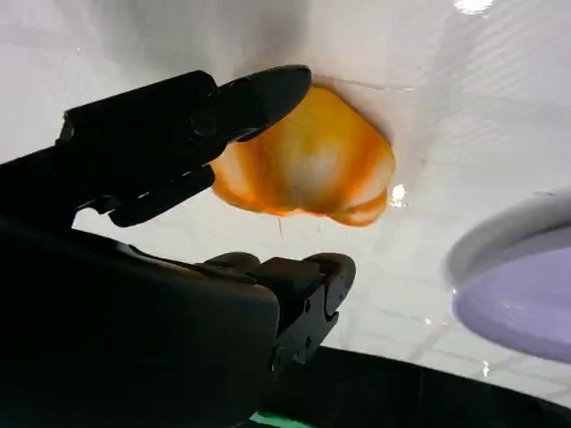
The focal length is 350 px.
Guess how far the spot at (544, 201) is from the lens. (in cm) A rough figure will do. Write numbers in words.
twenty-one centimetres
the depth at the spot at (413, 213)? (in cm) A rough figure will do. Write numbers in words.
twenty-five centimetres
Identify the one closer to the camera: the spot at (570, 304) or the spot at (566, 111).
the spot at (566, 111)
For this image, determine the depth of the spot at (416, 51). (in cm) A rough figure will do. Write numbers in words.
seventeen centimetres
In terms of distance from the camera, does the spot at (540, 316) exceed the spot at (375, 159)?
yes
